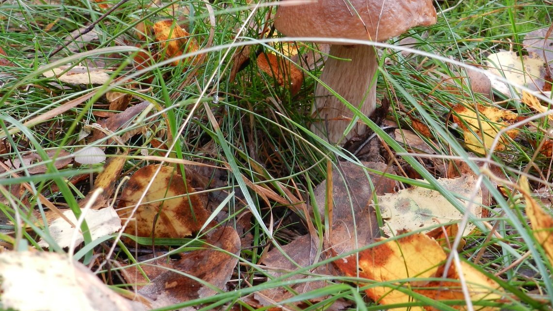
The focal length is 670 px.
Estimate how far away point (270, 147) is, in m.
0.392
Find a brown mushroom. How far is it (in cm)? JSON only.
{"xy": [351, 15], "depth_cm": 33.4}
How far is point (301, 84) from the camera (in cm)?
42.2
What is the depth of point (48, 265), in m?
0.222
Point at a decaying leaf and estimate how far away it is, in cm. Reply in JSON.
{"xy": [413, 268], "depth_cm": 27.8}
